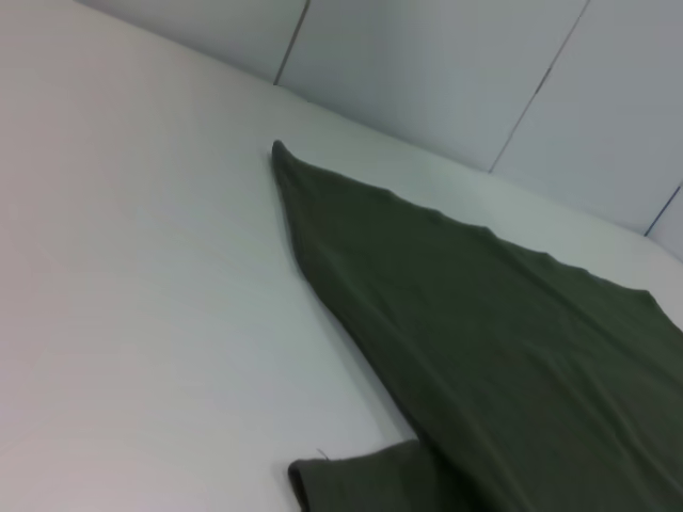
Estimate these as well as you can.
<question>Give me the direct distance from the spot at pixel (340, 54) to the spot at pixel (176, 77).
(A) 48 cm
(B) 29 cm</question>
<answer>(B)</answer>
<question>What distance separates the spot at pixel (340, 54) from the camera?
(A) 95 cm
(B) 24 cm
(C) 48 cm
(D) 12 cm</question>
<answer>(A)</answer>
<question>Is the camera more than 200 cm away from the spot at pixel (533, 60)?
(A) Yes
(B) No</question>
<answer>(B)</answer>
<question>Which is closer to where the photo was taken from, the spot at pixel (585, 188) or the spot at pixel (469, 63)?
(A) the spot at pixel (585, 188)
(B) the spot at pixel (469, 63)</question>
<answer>(B)</answer>
